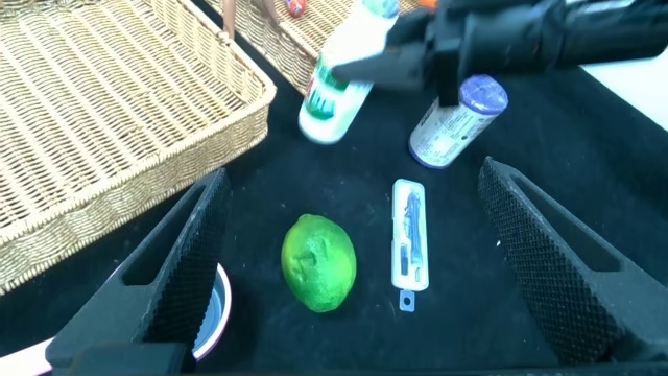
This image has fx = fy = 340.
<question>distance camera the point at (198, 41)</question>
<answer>It's about 39.4 centimetres away.</answer>
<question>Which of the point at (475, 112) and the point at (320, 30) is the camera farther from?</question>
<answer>Farther: the point at (320, 30)</answer>
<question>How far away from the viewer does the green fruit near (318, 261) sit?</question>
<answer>27.3 centimetres.</answer>
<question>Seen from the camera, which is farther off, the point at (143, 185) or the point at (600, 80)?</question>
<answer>Farther: the point at (600, 80)</answer>
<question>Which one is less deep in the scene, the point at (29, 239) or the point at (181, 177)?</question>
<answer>Going with the point at (29, 239).</answer>
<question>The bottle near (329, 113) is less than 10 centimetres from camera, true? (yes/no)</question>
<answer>No</answer>
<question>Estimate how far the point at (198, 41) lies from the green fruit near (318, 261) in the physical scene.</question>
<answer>About 29.8 centimetres.</answer>
